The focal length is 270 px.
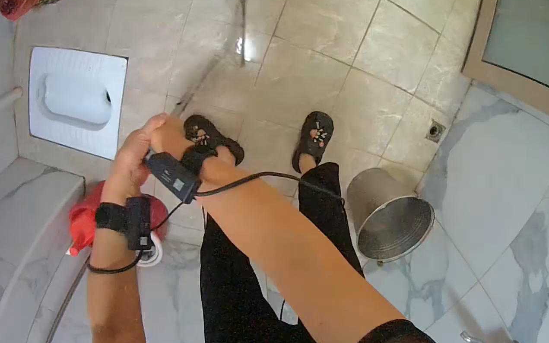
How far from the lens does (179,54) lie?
31.32 inches

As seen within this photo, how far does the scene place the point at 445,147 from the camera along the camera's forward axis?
99.6 cm

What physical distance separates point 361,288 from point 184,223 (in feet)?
3.55

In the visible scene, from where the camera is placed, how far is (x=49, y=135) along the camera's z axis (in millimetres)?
896

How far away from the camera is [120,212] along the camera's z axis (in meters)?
0.31

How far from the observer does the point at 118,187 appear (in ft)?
1.06

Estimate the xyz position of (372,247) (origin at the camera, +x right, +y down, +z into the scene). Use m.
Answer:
(0.398, 0.311, 1.004)

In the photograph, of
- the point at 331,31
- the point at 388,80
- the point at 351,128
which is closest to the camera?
the point at 331,31

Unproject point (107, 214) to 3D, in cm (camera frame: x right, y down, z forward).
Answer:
(-22.8, 5.6, 30.7)

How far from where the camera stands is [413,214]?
945 mm

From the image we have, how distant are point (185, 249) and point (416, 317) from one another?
1.09 meters

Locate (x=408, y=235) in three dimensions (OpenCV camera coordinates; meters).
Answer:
(0.545, 0.260, 0.971)

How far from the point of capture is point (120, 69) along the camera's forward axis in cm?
80.0

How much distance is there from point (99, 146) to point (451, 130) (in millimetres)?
1508

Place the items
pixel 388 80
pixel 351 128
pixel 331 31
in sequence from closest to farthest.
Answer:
1. pixel 331 31
2. pixel 388 80
3. pixel 351 128

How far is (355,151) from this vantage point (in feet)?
3.41

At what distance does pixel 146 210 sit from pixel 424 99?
3.431 ft

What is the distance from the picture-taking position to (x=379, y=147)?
3.411ft

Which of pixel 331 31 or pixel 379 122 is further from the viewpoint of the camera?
pixel 379 122

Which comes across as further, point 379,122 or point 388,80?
point 379,122

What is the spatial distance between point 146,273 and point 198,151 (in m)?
0.94

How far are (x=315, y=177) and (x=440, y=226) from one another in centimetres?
60.2

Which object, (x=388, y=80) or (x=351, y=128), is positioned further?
(x=351, y=128)
